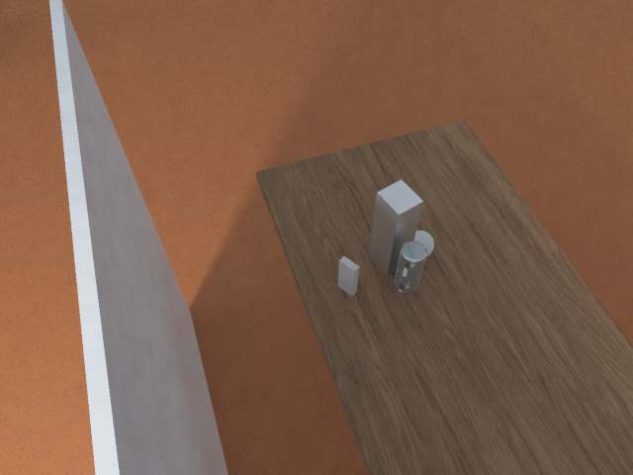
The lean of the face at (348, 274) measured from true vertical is 0°.
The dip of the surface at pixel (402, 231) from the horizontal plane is 90°.
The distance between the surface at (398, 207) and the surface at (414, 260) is 119 millimetres.
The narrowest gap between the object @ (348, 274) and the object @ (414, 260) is 86 millimetres.
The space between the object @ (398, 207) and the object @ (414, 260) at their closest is 13 millimetres.
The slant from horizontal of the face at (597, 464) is 0°.
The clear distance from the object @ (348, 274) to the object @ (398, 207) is 81 millimetres.
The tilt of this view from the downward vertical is 36°.
